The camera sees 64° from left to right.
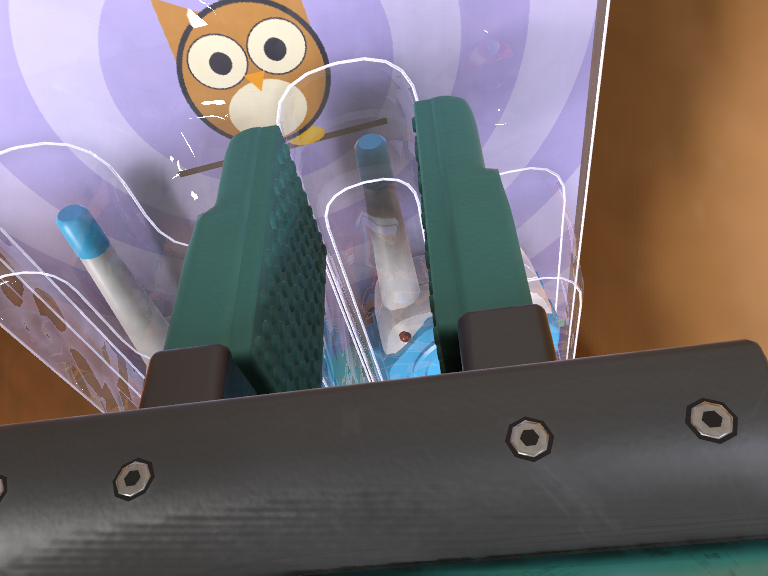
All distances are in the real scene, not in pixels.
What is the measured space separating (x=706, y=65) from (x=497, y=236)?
0.583 ft

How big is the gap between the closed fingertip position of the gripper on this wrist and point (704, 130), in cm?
16.2

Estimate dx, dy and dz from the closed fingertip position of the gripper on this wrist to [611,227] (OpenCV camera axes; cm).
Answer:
(11.8, -0.8, 17.5)

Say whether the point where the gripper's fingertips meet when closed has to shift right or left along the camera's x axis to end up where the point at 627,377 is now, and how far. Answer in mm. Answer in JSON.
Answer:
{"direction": "right", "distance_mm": 30}

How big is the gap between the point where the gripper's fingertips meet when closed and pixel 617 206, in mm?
203

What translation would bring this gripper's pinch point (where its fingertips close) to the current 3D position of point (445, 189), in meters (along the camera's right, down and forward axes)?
(0.014, 0.006, -0.033)

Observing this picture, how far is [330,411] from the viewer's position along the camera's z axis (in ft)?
0.224

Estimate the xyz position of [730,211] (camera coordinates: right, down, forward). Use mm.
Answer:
(129, -28, 226)

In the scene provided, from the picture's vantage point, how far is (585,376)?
0.065 metres

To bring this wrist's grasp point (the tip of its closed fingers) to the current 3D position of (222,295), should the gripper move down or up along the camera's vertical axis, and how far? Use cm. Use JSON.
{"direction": "down", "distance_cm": 2.3}

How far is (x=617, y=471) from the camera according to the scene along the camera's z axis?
5.9 cm

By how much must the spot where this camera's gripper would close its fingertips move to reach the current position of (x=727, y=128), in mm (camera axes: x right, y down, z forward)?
(126, -35, 87)

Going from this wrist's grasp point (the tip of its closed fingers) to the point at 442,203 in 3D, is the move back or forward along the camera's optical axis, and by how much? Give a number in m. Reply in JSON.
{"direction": "back", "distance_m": 0.034}

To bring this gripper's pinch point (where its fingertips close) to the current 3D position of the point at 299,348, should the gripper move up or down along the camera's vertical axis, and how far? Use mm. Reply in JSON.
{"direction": "down", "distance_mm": 33}

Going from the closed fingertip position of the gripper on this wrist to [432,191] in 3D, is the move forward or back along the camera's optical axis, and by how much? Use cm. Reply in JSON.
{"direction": "back", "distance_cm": 3.2}

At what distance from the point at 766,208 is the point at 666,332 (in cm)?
8.9

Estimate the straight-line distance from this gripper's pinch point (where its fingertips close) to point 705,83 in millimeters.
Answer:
159

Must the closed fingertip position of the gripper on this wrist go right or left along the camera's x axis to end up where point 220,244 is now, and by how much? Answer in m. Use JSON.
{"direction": "left", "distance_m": 0.022}

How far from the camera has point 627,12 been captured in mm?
249
